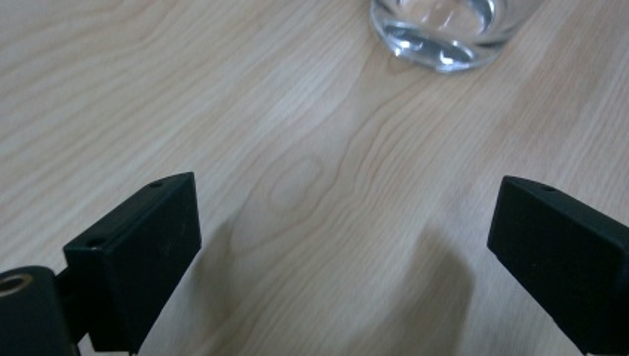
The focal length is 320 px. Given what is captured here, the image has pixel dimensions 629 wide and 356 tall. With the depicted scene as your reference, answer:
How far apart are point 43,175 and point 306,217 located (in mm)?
93

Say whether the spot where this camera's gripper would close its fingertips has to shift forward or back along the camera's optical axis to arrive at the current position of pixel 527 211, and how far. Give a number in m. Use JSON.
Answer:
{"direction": "back", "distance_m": 0.035}

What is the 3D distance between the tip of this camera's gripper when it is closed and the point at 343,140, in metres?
0.02

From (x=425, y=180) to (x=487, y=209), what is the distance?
0.02 meters

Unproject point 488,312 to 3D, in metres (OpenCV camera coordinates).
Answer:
(0.055, 0.042, 0.100)

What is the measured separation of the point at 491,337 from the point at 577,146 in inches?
3.37

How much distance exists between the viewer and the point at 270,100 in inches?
5.10

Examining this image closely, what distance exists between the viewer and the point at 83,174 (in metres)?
0.11

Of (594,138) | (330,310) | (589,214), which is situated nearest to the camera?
(589,214)

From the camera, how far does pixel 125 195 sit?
11.0cm

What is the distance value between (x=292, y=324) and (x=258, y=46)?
112mm

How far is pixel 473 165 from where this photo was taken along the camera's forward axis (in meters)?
0.12

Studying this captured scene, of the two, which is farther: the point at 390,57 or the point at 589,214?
the point at 390,57

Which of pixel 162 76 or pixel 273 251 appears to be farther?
pixel 162 76

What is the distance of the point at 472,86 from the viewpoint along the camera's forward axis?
138 millimetres

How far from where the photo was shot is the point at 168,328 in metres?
0.09

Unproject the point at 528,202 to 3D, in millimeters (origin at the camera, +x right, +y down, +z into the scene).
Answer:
(52, 6, 78)

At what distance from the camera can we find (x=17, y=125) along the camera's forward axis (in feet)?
0.39

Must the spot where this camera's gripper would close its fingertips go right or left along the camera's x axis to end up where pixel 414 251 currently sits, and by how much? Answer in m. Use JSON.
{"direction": "right", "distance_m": 0.024}

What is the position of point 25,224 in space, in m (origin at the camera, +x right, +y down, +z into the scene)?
(-0.094, 0.015, 0.104)

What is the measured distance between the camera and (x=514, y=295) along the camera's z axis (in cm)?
10.3

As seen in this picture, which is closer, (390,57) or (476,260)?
(476,260)

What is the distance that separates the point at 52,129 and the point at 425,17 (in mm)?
165

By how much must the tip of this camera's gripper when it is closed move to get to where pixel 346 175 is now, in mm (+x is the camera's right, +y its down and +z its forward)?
(2, -8, 4)

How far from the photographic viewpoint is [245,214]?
0.359 ft

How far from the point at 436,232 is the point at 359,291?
3.4 cm

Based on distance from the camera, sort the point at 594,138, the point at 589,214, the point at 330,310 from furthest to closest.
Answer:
the point at 594,138
the point at 330,310
the point at 589,214
